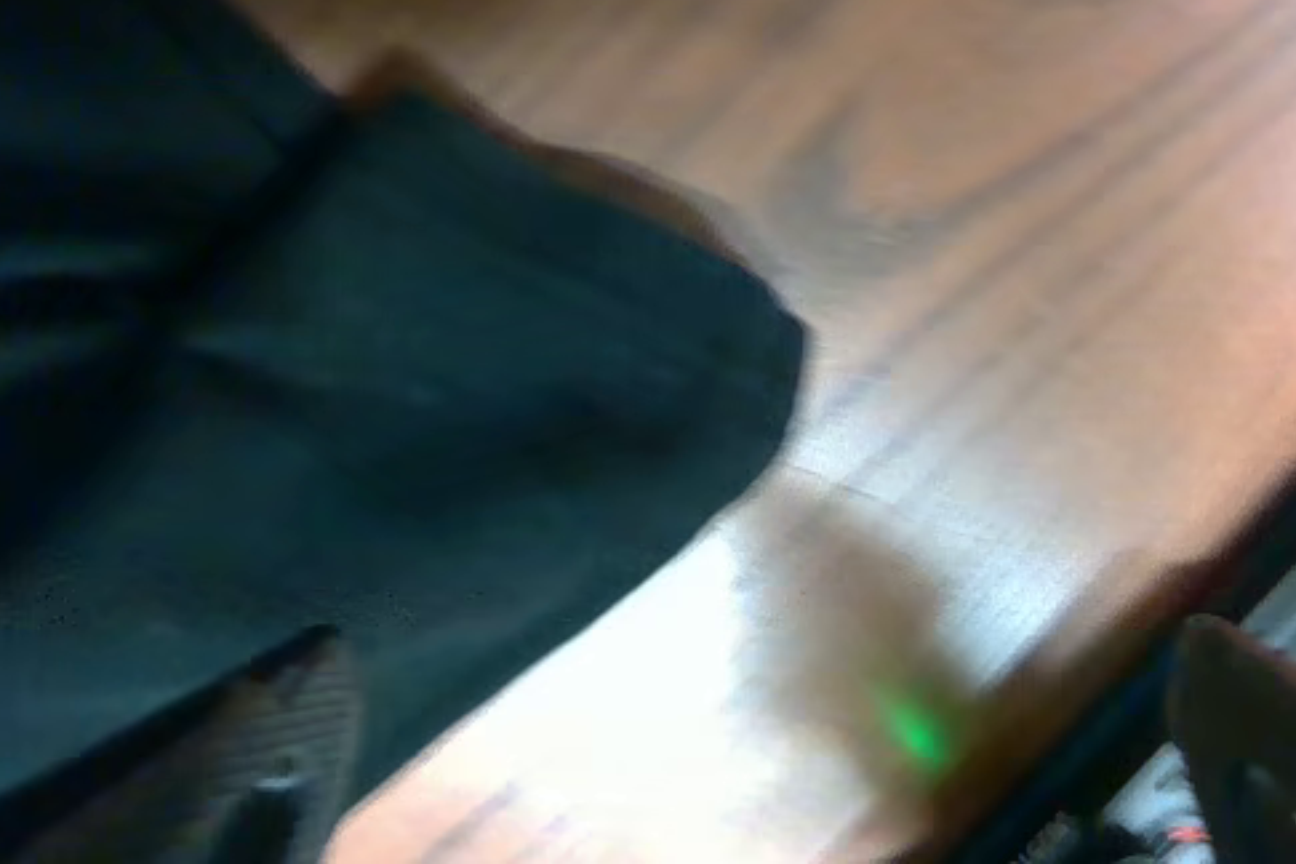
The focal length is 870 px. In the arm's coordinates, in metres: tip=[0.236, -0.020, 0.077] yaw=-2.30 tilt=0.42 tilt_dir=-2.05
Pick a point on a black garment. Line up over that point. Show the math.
Black garment: pixel (340, 385)
Where the gripper would land: (613, 475)
Offset right in the picture ≈ -0.041 m
Offset up in the picture ≈ 0.019 m
Picture right, in the arm's axes = (cos(yaw), sin(yaw)) = (cos(-2.30), sin(-2.30)) = (-0.666, -0.746)
Picture up, in the arm's axes = (-sin(yaw), cos(yaw)) = (0.746, -0.666)
Move = offset right × picture right + offset up × picture up = -0.041 × (-0.666, -0.746) + 0.019 × (0.746, -0.666) = (0.041, 0.018) m
Goal = tip + move = (0.236, -0.020) + (0.041, 0.018) = (0.277, -0.002) m
Distance to move = √(0.041² + 0.018²) = 0.045 m
Lined up to begin with (within 0.02 m)? 0.045 ≥ 0.02, so no
